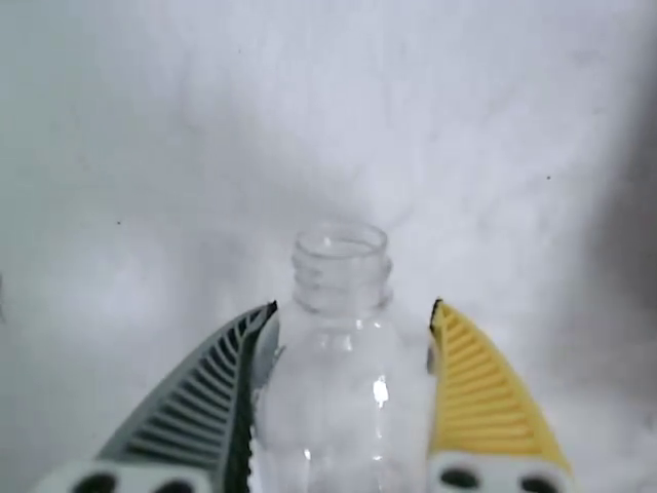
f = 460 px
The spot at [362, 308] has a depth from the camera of 5.3 inches.
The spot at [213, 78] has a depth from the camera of 5.2 inches.
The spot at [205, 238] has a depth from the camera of 5.7 inches.
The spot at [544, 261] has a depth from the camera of 5.6 inches.
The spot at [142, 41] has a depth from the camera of 5.2 inches.
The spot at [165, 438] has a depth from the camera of 3.3 inches.
